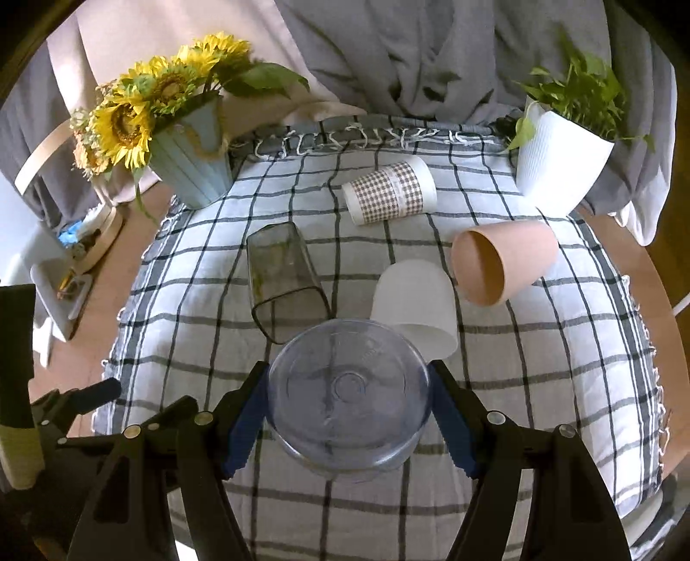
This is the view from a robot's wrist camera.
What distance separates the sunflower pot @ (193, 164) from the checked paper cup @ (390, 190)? 27.8 centimetres
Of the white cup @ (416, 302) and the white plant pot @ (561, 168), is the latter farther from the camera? yes
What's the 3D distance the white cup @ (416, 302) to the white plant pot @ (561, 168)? 29.1 centimetres
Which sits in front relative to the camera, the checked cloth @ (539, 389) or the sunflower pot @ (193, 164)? the checked cloth
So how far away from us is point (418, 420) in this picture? 9.0 centimetres
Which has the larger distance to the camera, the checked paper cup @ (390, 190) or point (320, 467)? the checked paper cup @ (390, 190)
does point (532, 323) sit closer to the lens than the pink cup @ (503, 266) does no
